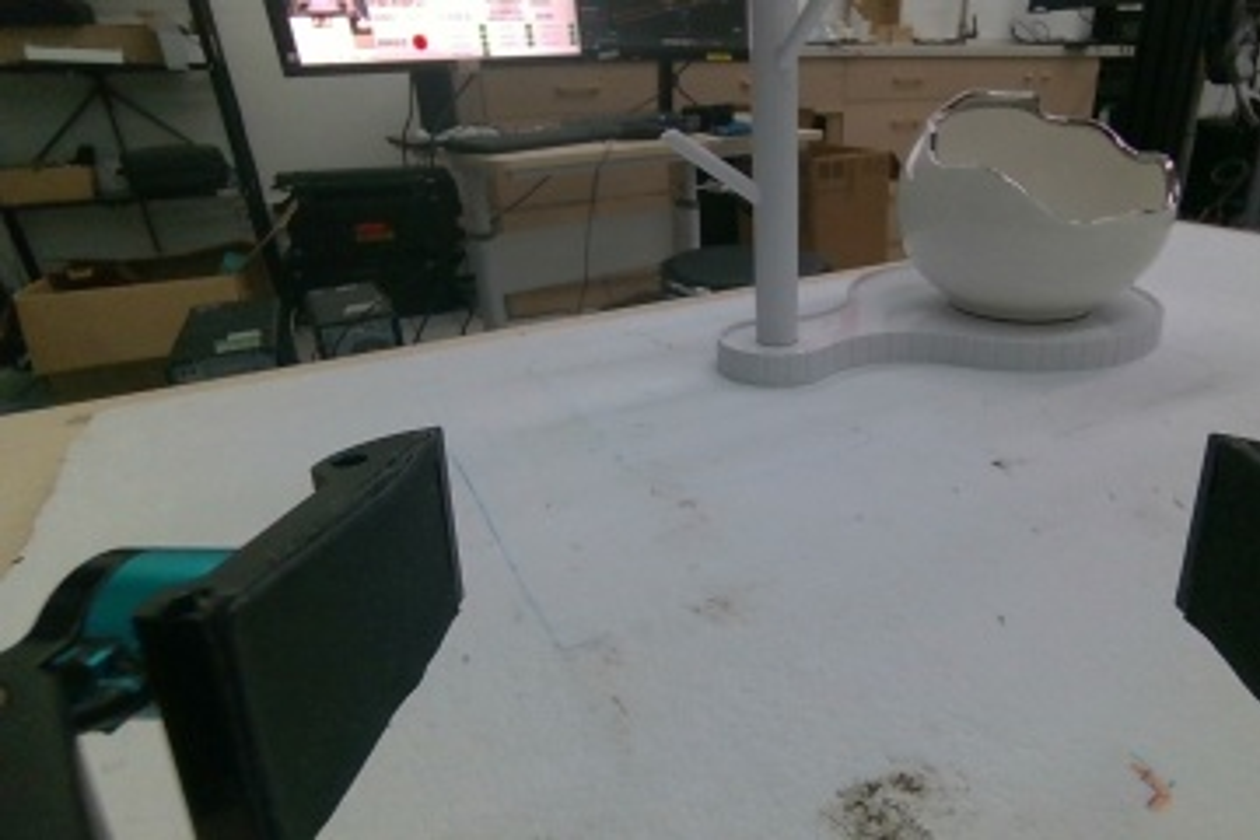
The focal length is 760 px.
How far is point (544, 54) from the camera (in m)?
1.624
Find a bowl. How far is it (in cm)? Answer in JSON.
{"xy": [1037, 208], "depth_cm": 33.6}
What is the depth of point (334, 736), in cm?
6.5
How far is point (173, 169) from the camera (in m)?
2.246
